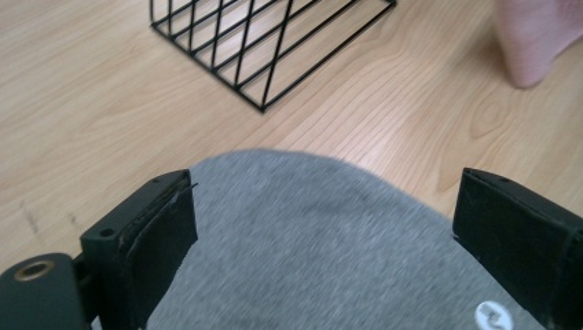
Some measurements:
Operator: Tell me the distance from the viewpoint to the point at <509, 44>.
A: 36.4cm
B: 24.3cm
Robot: B
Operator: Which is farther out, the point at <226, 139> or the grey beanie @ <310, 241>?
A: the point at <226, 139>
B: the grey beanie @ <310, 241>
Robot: A
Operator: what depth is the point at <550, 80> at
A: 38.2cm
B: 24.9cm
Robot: B
